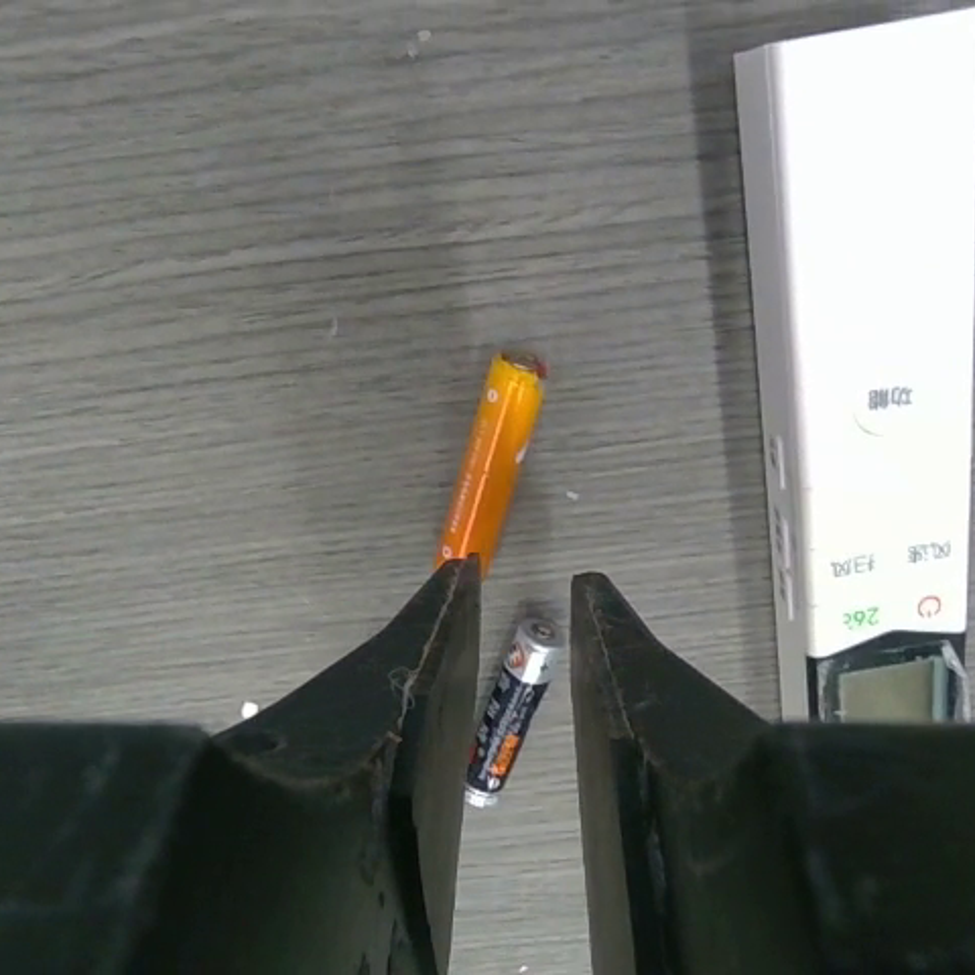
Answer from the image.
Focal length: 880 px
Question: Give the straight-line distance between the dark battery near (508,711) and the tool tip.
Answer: 3.8cm

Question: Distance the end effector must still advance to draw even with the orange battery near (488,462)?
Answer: 2.1cm

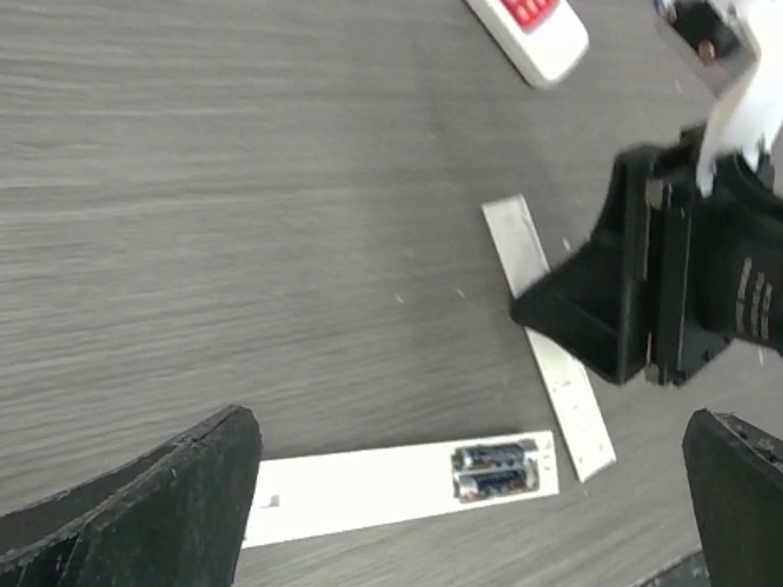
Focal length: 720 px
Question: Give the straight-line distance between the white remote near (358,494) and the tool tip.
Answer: 14.5cm

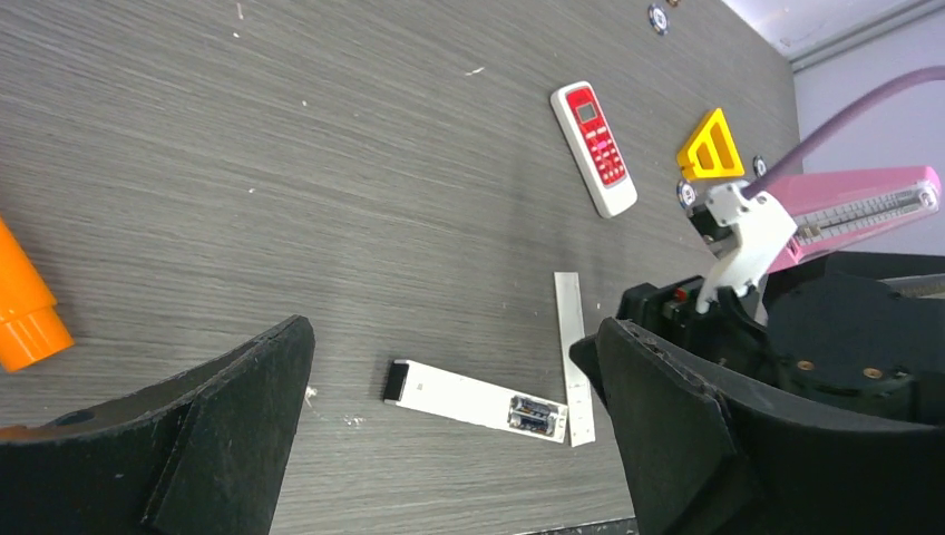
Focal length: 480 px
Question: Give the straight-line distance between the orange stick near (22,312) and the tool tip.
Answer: 20.2cm

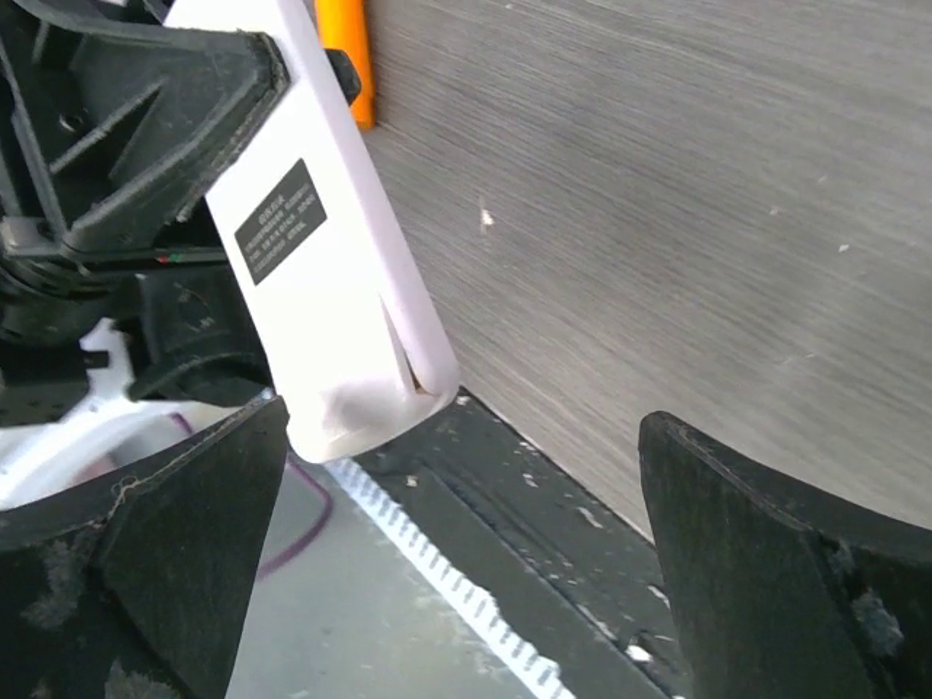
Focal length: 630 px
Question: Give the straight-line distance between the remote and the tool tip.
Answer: 5.4cm

